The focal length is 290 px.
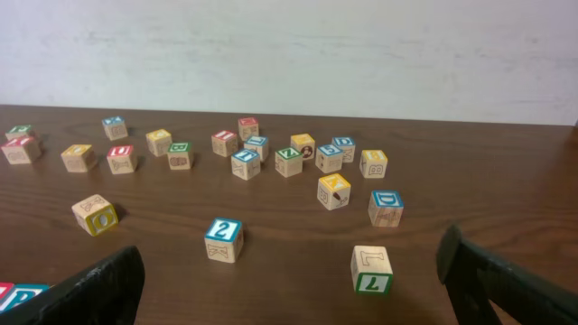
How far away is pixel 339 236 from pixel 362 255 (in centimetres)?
6.1

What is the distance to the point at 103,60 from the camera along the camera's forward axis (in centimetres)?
57.6

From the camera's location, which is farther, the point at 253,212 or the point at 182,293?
the point at 253,212

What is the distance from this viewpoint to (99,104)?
0.626m

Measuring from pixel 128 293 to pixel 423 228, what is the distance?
332 mm

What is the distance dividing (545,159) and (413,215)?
30.8 cm

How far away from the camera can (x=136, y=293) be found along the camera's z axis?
3.48 inches

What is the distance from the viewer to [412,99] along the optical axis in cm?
57.7

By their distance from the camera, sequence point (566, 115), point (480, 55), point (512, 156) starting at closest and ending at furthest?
point (512, 156), point (480, 55), point (566, 115)

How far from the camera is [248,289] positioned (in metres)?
0.271

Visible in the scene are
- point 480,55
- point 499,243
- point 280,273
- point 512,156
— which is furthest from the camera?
point 480,55

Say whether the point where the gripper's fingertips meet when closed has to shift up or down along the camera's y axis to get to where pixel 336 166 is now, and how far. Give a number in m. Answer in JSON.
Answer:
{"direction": "up", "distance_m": 0.027}

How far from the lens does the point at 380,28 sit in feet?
1.686

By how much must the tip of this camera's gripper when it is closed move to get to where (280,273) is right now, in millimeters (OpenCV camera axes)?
(-6, 75, 191)

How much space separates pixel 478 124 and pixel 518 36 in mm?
168

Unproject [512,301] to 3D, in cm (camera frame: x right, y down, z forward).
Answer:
(5.1, 3.2, 6.5)

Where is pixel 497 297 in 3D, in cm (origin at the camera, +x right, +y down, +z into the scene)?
(5.1, 3.3, 7.0)

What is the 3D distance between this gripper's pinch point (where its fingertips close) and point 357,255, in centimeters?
19.3

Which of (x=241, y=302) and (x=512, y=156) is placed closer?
(x=241, y=302)

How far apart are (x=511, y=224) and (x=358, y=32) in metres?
0.379

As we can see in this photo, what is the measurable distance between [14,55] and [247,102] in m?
0.474

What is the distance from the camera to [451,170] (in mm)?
449

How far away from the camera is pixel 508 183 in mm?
422

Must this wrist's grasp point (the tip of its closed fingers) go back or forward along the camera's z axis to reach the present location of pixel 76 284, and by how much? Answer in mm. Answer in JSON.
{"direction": "back", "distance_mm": 26}

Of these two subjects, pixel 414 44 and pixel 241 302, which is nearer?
pixel 241 302

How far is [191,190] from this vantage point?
393mm

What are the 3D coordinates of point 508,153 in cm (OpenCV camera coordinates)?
(38.4, -1.4, 50.0)
